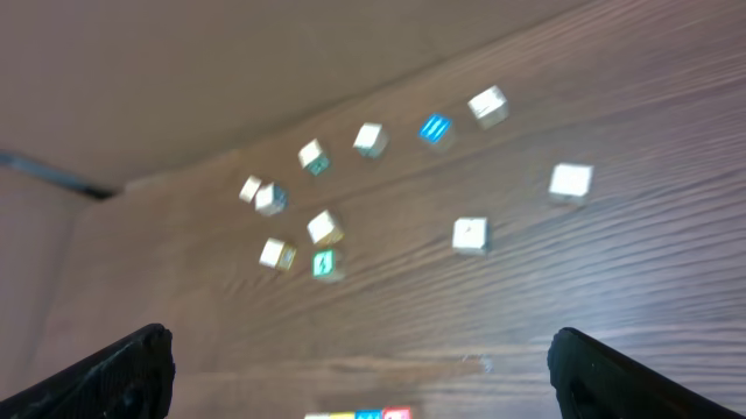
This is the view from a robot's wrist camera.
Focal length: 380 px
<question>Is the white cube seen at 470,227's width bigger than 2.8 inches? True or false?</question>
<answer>False</answer>
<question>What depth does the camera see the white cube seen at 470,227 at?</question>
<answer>15.4 inches</answer>
